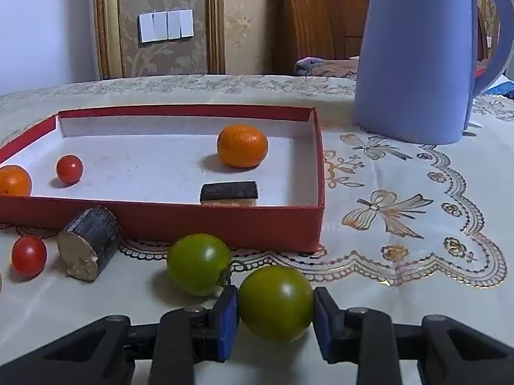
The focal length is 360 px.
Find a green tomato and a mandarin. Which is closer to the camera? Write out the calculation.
Green tomato: pixel (198, 258), depth: about 17.7 cm
Mandarin: pixel (243, 146), depth: about 29.6 cm
Compare the depths: 17.7 < 29.6
Closer to the camera: green tomato
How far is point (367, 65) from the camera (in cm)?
40.0
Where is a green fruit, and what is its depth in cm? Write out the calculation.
Location: (275, 302)
Endpoints: (271, 340), (279, 266)
Size in pixels = sqrt((279 - 271)^2 + (340 - 266)^2) = 74 px
Physical size: about 2.9 cm
Depth = focal length * physical size / size in pixels = 360 * 2.9 / 74 = 14.1 cm
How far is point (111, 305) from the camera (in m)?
0.18
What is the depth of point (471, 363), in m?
0.06
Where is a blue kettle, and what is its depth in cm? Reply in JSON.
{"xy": [417, 81], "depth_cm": 36.1}
